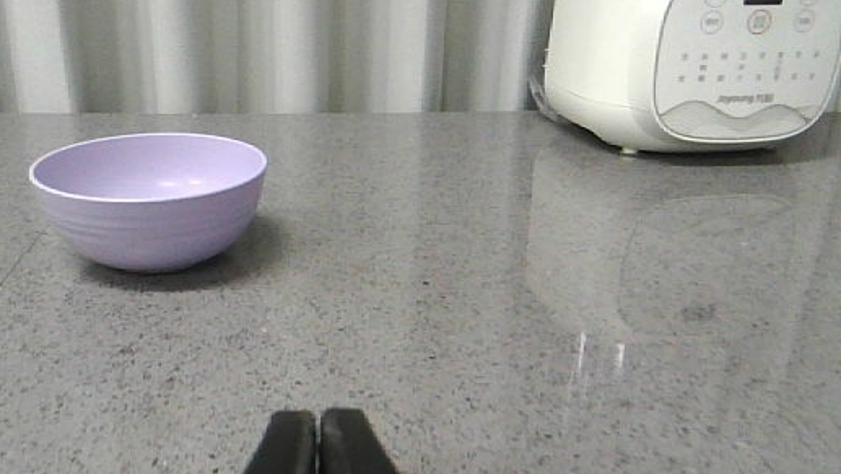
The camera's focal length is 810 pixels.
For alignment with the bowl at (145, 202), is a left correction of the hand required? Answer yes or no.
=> yes
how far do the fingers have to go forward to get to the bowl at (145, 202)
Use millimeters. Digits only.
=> 290
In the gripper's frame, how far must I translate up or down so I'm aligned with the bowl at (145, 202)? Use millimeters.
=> down 44
